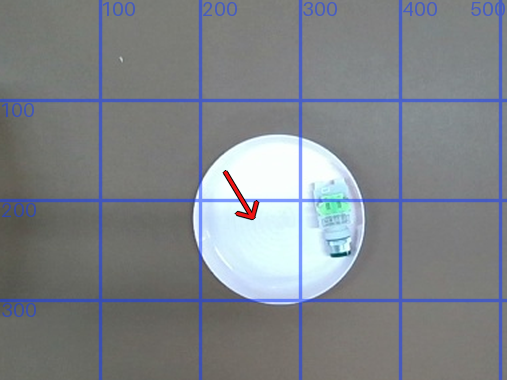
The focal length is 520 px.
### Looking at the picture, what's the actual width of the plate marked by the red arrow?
around 18.4 cm

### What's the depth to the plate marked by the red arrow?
around 56.8 cm

